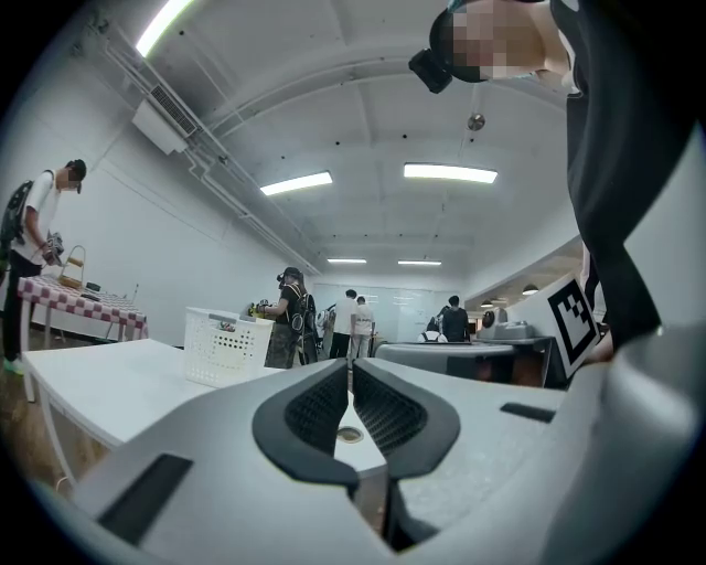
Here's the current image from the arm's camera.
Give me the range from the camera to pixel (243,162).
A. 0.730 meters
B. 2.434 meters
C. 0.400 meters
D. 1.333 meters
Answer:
B
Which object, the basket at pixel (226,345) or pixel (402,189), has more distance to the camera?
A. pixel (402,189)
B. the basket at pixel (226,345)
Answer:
A
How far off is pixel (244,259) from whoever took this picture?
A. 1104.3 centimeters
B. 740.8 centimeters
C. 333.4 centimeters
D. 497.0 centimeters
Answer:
C
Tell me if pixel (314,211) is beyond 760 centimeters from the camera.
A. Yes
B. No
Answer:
B
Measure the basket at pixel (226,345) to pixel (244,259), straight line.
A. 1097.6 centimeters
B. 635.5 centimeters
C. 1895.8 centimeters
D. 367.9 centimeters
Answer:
D
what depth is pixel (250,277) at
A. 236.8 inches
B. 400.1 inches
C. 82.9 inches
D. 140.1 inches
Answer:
D
